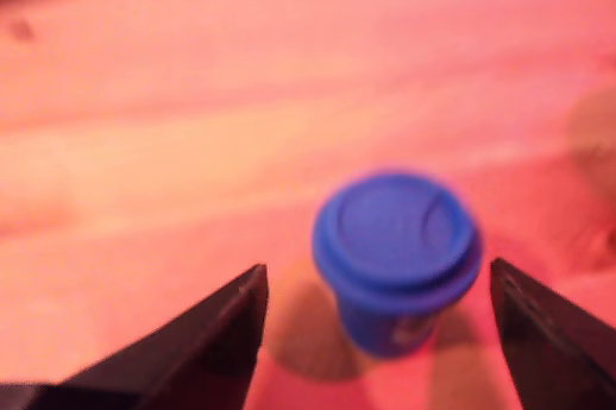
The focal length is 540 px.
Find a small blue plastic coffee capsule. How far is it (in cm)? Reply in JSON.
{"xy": [396, 258], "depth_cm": 10.4}
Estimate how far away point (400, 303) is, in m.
0.10
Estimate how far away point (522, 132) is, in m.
0.19
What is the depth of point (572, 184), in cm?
17.5
